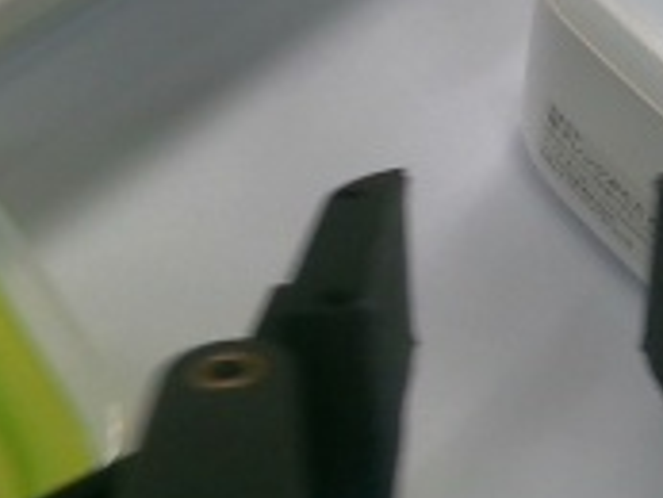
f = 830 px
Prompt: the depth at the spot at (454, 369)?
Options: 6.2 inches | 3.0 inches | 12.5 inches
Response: 6.2 inches

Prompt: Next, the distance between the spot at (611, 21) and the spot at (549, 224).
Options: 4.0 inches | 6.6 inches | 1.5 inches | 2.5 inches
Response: 2.5 inches

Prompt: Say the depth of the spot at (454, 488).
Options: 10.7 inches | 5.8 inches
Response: 5.8 inches

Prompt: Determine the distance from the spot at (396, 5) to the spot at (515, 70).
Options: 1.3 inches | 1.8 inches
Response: 1.3 inches

